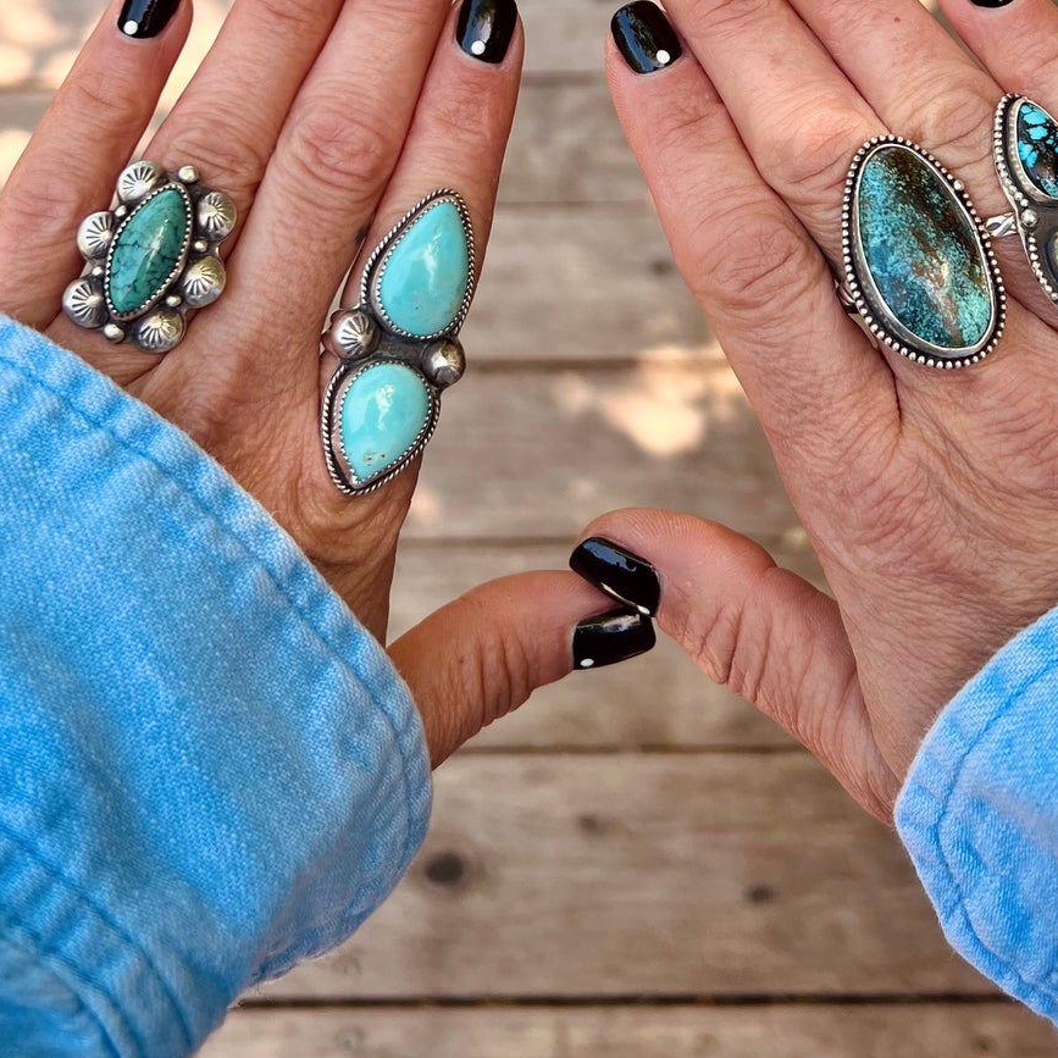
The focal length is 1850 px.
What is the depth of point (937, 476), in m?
0.281
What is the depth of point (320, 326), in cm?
29.4
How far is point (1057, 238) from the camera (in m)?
0.285
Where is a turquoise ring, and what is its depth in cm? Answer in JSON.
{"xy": [397, 345], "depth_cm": 29.0}
